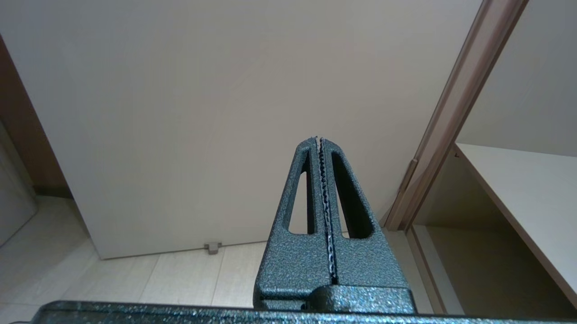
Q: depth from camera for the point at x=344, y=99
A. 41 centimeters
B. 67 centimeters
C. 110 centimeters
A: B
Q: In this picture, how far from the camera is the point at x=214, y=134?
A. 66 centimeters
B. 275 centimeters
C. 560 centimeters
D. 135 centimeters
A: A
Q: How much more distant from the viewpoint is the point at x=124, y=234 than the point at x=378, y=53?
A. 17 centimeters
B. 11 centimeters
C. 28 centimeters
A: A
